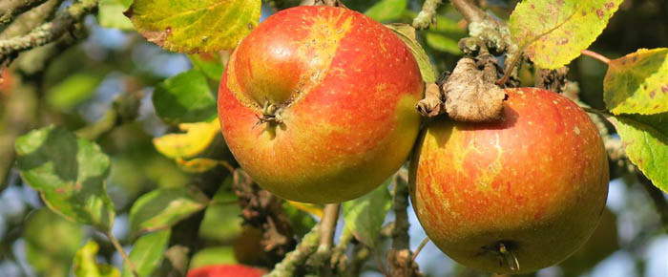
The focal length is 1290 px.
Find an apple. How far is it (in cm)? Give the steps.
Location: (512, 183)
Edge pixels: (417, 216), (604, 153)
Span in pixels = sqrt((604 - 417)^2 + (216 - 153)^2) = 197 px
Real span ≈ 7.1 cm
Distance = focal length * real span / span in pixels = 1290 * 7.1 / 197 = 46.5 cm
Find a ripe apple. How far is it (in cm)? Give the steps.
Location: (321, 104)
Edge pixels: (221, 121), (422, 87)
Span in pixels = sqrt((422 - 221)^2 + (121 - 87)^2) = 204 px
Real span ≈ 7.2 cm
Distance = focal length * real span / span in pixels = 1290 * 7.2 / 204 = 45.5 cm
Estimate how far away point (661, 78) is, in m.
0.480
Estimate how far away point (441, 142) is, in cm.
46.3
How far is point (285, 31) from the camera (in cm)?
45.1
